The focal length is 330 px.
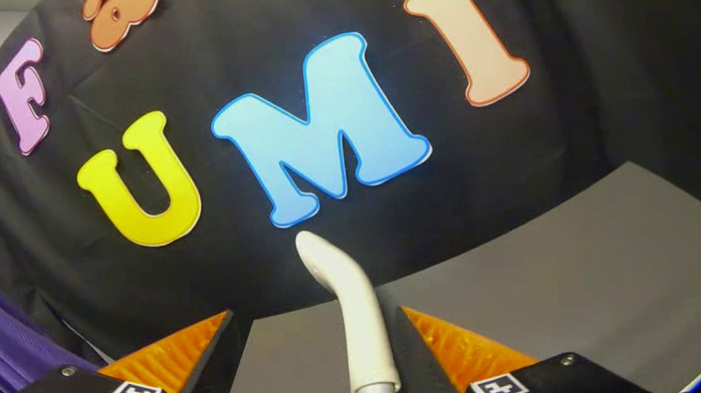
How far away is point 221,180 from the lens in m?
0.609

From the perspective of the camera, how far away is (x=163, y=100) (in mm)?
555

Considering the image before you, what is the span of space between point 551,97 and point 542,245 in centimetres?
45.6

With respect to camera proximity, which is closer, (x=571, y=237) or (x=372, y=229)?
(x=571, y=237)

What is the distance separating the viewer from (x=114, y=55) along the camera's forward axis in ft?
1.678

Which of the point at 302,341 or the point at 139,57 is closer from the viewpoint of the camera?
the point at 302,341

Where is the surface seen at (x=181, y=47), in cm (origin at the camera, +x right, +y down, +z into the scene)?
(-32.6, -33.5, 52.0)

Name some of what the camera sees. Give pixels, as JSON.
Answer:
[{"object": "steamer wand", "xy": [361, 323]}, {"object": "black booth wall", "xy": [562, 2]}]

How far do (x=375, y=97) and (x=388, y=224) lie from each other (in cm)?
27.2

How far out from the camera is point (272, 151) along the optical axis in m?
0.588

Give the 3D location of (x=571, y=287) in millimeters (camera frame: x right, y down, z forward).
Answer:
(193, 92, 226)

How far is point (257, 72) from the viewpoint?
54.3 cm

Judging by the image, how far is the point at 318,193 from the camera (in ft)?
2.005

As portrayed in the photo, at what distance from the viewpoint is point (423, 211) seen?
2.042ft

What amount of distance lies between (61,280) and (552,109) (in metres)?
1.315

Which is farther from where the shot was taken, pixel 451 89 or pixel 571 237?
pixel 451 89

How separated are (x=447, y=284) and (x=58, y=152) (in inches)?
34.54

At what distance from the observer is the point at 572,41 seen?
50.9 cm
